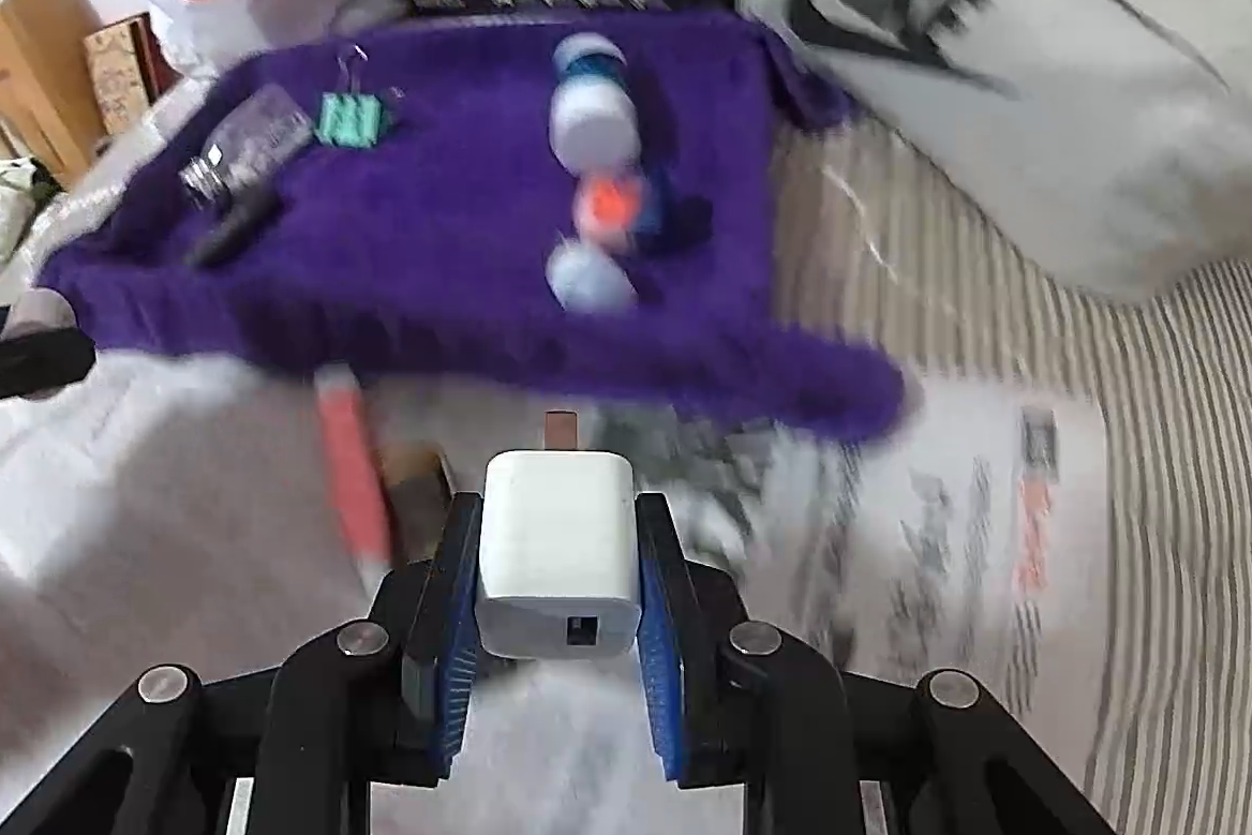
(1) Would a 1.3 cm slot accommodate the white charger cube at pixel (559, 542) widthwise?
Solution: no
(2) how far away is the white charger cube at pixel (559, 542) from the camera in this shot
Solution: approx. 10.1 cm
